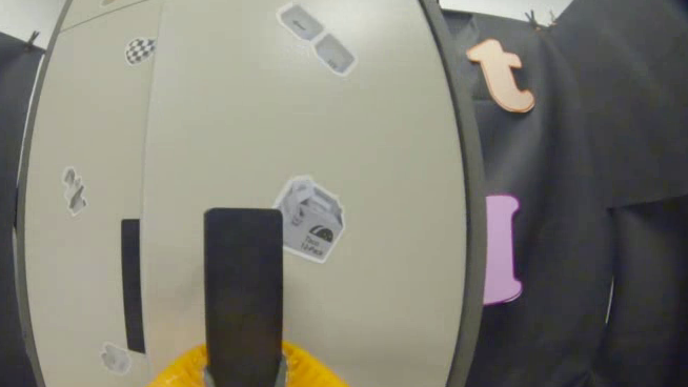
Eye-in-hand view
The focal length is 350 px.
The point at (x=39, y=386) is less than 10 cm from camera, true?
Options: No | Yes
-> No
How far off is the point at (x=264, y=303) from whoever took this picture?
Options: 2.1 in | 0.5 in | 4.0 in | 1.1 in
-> 4.0 in
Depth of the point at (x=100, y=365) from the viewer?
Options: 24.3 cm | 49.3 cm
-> 24.3 cm
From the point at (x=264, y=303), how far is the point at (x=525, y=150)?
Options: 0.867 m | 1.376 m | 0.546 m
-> 0.867 m
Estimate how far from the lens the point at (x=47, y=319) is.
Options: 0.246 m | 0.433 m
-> 0.246 m
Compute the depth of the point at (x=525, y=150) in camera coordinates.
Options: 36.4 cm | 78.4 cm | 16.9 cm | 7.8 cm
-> 78.4 cm
